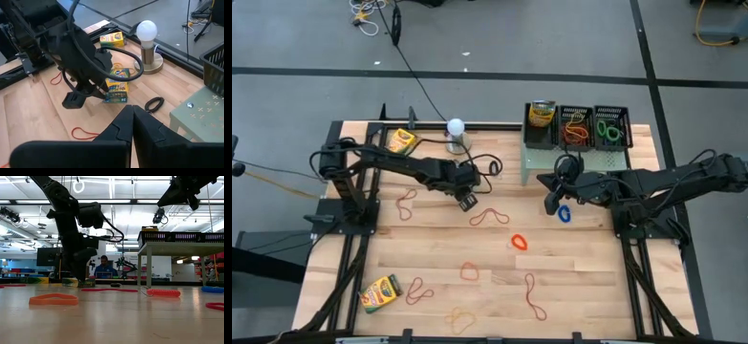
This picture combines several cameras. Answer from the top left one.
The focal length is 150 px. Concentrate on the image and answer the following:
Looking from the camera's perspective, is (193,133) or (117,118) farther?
(193,133)

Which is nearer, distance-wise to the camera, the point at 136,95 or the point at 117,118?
the point at 117,118

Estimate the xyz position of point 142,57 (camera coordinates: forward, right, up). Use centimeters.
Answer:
(48.3, 9.8, 8.7)

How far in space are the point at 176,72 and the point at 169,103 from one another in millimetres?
125

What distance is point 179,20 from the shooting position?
7.820ft

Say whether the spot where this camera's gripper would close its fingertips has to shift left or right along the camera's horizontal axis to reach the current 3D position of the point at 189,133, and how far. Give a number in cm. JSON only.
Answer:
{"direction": "right", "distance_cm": 8.2}

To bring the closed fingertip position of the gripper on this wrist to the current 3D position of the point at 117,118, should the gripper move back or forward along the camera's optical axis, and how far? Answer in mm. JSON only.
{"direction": "back", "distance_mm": 28}

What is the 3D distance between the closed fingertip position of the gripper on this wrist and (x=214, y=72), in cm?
13.8

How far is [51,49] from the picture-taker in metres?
0.254

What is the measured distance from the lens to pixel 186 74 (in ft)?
1.466

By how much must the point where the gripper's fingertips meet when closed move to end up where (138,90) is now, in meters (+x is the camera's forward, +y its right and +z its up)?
(0.332, 0.063, -0.001)

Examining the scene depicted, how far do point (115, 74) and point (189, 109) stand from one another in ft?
0.983

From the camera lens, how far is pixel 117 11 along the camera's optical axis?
312.2 centimetres

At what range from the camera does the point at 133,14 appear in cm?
287.7

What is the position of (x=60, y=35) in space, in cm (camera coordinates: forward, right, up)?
(23.8, -7.9, 7.5)

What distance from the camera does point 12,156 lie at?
0.117 feet

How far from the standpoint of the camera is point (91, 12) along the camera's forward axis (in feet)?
10.836

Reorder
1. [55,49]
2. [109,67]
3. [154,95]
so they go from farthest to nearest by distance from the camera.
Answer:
[154,95], [109,67], [55,49]

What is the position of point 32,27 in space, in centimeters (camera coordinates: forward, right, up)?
(27.3, -14.0, 10.0)

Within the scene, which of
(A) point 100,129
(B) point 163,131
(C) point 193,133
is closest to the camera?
(B) point 163,131

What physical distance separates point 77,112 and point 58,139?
0.083 m

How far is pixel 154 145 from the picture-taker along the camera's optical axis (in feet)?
0.187

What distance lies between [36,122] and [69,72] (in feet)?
0.681

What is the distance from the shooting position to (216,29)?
2.003m

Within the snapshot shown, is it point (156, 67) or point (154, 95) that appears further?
point (156, 67)

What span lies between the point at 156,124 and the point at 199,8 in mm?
2971

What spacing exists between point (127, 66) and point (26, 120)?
0.357 meters
